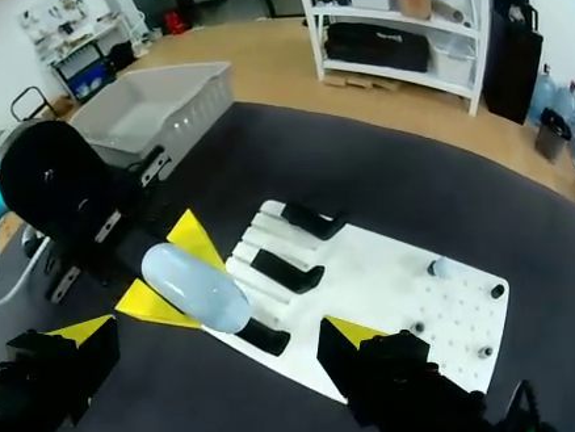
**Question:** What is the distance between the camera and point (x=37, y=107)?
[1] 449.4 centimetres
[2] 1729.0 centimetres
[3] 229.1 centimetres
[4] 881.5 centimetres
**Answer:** [3]

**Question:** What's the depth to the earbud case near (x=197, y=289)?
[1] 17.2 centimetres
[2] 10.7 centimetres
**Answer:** [2]

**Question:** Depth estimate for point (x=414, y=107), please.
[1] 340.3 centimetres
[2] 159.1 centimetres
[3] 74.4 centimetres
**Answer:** [2]

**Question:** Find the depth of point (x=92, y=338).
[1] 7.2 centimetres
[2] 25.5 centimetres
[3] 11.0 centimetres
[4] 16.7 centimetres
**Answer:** [1]

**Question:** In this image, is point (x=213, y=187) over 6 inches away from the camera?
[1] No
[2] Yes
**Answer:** [2]

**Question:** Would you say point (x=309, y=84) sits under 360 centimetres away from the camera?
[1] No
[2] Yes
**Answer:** [2]

